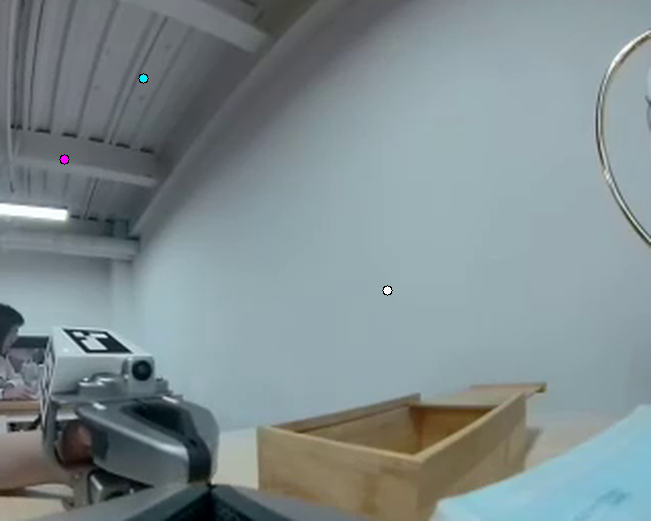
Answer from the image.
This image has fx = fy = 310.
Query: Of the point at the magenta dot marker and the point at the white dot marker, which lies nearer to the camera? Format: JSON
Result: {"estimate": "point at the white dot marker"}
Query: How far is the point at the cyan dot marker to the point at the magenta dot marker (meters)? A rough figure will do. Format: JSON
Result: {"estimate_m": 1.0}
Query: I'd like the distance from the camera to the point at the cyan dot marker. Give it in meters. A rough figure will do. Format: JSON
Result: {"estimate_m": 2.1}
